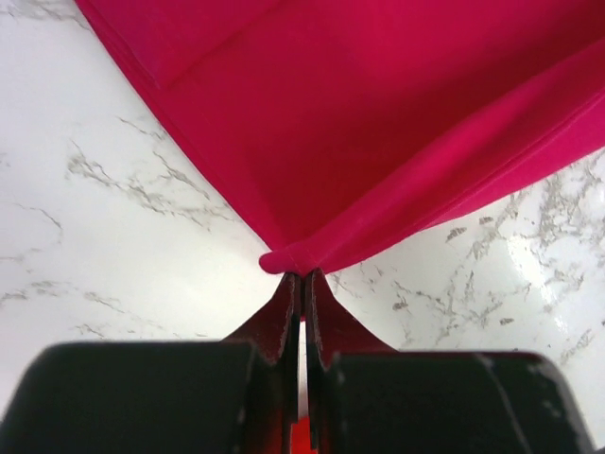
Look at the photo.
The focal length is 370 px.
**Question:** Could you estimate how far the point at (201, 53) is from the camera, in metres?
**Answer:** Somewhere near 0.174m.

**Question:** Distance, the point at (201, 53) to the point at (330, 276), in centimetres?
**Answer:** Straight line: 14.7cm.

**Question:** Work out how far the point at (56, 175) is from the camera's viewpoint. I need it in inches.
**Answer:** That's 7.8in.

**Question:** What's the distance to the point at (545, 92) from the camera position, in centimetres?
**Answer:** 19.9cm, roughly.

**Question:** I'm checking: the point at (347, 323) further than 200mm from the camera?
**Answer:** No.

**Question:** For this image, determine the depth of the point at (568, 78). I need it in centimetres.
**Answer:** Estimated at 19.5cm.

